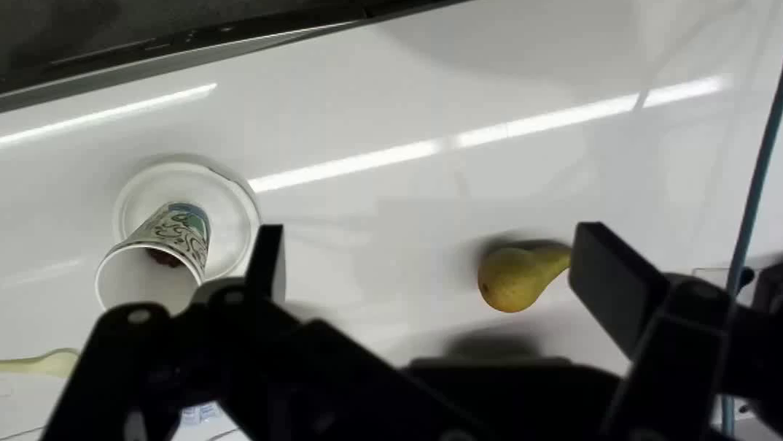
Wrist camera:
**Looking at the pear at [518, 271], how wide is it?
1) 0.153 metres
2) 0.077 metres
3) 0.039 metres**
2

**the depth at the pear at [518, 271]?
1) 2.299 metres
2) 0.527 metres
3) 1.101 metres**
2

